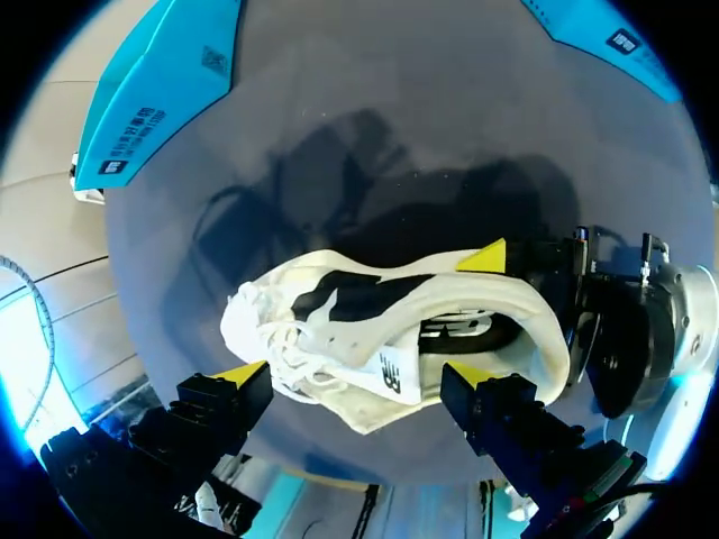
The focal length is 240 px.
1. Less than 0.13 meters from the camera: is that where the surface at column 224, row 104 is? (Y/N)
N
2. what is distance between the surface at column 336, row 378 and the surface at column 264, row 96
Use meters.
0.285 meters
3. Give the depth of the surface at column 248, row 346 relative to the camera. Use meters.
0.183 meters
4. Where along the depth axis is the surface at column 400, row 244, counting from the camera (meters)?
0.202 meters
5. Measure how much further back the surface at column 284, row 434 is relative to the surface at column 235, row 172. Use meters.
0.090 meters
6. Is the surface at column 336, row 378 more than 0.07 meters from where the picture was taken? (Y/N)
Y
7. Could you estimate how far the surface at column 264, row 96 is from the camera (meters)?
0.193 meters
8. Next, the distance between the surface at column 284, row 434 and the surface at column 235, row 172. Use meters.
0.387 meters
